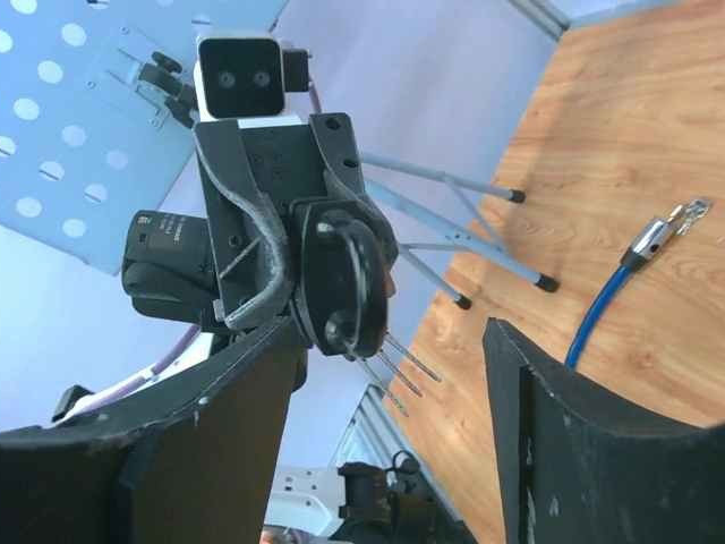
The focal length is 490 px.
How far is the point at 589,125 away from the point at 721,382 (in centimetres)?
39.7

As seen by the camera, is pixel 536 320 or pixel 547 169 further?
pixel 547 169

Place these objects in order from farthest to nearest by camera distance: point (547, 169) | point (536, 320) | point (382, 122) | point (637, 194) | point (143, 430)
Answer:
point (382, 122), point (547, 169), point (536, 320), point (637, 194), point (143, 430)

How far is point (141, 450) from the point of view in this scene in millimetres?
69

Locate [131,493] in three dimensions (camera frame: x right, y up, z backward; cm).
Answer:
(-3.0, -2.9, -6.6)

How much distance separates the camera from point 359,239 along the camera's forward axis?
15.4cm

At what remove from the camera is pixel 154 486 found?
2.83 inches

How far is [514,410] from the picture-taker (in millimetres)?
99

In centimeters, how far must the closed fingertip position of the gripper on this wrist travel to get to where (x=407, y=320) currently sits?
73.7

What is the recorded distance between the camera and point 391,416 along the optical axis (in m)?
0.817

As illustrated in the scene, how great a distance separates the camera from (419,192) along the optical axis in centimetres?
83.9

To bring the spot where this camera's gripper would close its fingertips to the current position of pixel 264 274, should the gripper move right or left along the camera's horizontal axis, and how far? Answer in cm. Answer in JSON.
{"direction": "left", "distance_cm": 4.6}

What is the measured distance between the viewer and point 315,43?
73.3cm

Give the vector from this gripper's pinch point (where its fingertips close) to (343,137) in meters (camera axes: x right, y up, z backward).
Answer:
(-0.016, 0.085, -0.097)

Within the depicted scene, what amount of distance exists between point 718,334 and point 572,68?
1.629 feet

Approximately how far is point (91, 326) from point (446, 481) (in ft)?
1.828

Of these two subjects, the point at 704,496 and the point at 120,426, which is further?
the point at 120,426

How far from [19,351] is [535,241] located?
745 millimetres

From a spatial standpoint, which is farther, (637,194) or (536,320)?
(536,320)

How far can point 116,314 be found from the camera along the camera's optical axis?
754 mm

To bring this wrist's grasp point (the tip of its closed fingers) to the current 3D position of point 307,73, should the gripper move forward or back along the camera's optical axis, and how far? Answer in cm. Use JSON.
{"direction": "forward", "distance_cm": 12.6}

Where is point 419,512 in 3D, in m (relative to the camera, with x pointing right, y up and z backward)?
(0.073, -0.300, -0.602)

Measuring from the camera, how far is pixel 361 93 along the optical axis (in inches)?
30.37

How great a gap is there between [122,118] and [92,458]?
55.2cm

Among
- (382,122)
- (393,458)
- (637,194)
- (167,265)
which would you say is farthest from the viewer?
(382,122)

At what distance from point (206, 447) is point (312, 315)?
0.252ft

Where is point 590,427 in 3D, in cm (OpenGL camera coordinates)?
(2.9, -2.0, -6.0)
